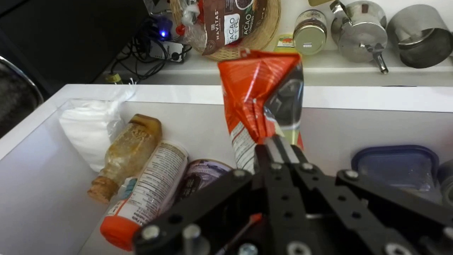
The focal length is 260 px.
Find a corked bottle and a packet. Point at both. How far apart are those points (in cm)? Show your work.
Corked bottle: pixel (131, 149), depth ≈ 31.3 cm
Packet: pixel (262, 76), depth ≈ 18.8 cm
Gap across the image ≈ 15.4 cm
Depth gap = 31.3 - 18.8 = 12.5 cm
Distance = sqrt(gap across the image^2 + depth gap^2) = sqrt(15.4^2 + 12.5^2) = 19.8 cm
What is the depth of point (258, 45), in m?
0.70
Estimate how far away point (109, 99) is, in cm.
34.8
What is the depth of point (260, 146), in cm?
16.4
